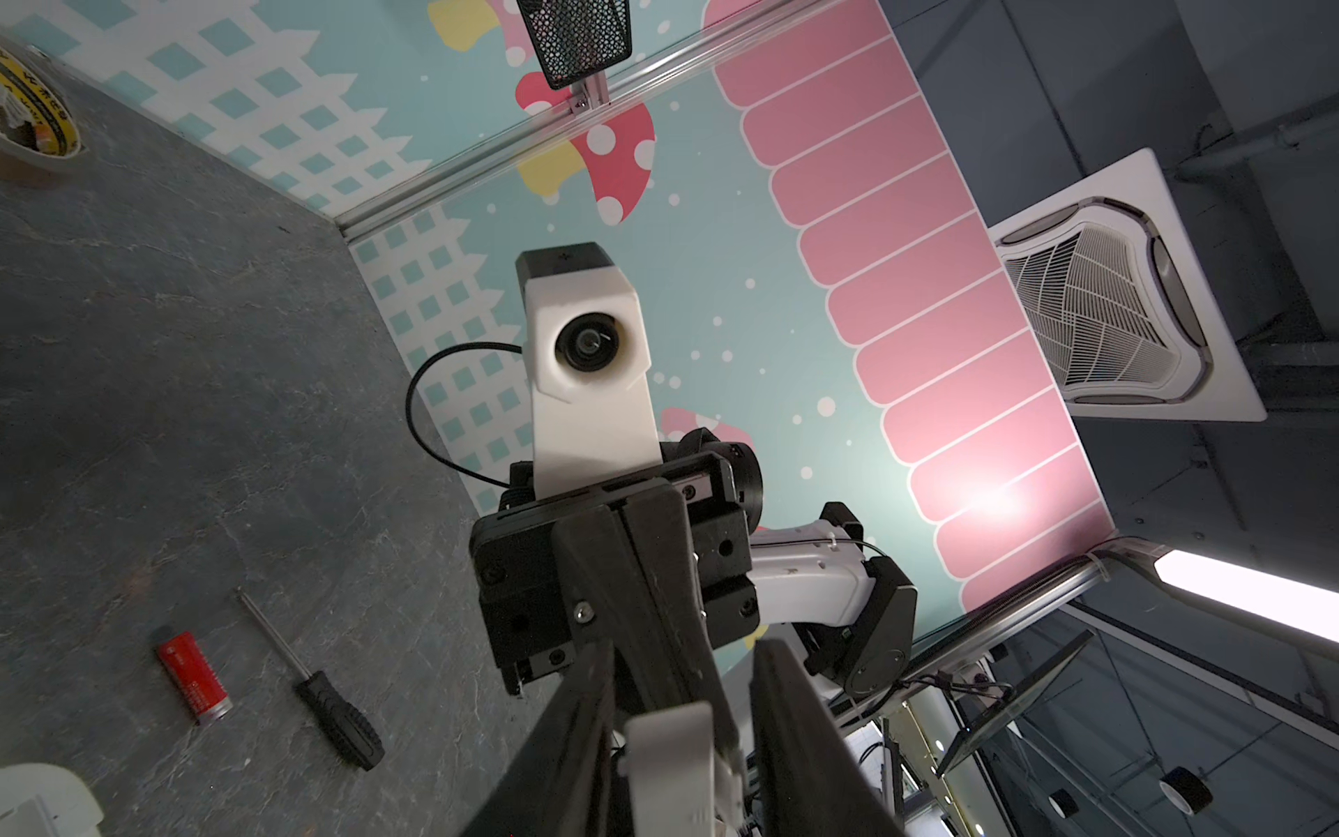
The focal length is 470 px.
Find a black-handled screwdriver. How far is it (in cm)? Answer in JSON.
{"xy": [346, 725], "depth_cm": 31.8}
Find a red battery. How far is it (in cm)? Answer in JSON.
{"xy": [178, 652], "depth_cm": 25.0}
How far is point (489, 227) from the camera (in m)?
0.77
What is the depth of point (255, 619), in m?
0.31
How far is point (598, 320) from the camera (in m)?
0.14
